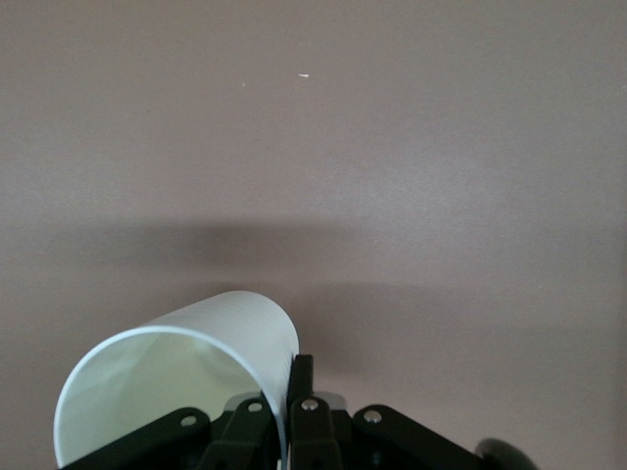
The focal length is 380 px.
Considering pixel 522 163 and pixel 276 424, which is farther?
pixel 522 163

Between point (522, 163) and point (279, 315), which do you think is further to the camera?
point (522, 163)

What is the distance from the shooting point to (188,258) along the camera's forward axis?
24.7cm

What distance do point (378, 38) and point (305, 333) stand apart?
0.636ft

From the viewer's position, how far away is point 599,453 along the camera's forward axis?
242 mm

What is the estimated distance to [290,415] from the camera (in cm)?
11.4

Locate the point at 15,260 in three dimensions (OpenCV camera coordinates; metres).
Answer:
(-0.201, 0.016, 0.251)

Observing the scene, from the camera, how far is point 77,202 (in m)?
0.248

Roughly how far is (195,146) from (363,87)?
11.4cm

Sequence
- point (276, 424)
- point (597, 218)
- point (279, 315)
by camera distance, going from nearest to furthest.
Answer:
point (276, 424)
point (279, 315)
point (597, 218)

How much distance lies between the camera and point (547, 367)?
0.791 ft

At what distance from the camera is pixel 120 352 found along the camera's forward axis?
0.145m

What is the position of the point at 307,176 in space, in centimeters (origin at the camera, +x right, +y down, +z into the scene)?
(-0.6, -3.8, 24.3)

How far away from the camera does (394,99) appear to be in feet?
0.784

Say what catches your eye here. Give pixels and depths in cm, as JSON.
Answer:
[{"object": "cup", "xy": [187, 377], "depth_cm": 18.5}]

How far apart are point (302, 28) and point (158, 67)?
0.096 metres

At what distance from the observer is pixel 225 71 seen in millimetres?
242
